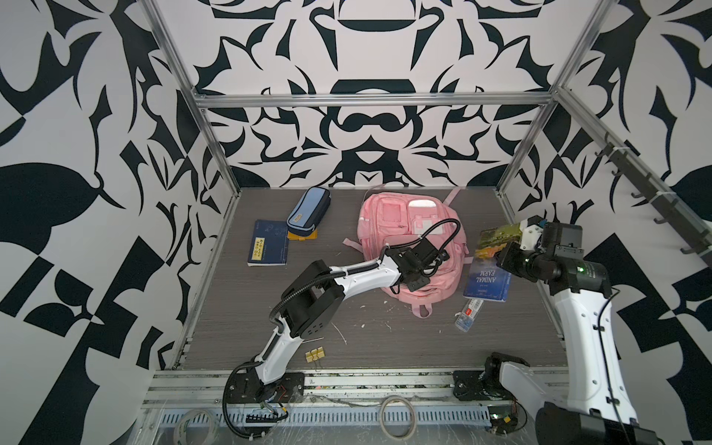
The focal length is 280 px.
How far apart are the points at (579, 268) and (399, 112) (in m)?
0.752
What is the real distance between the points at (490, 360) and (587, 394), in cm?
31.8
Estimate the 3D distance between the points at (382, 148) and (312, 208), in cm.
37.3
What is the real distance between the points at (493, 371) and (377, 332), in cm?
32.2
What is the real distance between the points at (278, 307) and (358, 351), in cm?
45.9
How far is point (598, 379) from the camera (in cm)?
39.5
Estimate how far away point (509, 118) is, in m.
1.041
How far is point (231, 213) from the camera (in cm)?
122.4
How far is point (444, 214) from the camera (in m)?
1.091
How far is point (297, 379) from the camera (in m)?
0.762
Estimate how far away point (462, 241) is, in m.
1.041
